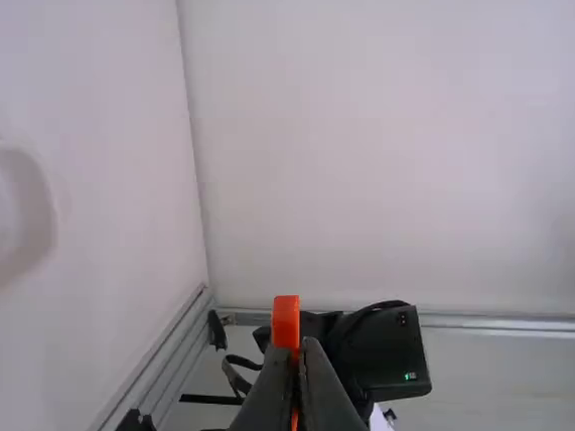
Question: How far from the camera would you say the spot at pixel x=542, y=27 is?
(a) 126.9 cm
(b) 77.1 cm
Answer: (b) 77.1 cm

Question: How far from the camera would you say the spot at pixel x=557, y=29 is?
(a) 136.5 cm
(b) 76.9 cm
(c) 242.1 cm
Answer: (b) 76.9 cm

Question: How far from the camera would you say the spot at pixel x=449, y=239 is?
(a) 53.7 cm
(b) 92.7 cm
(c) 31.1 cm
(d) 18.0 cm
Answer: (b) 92.7 cm

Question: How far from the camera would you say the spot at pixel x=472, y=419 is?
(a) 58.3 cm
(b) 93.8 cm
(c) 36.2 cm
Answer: (b) 93.8 cm

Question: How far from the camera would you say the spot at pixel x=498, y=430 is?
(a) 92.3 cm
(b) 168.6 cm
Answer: (a) 92.3 cm

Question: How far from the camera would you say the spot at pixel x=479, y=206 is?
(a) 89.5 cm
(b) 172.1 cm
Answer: (a) 89.5 cm

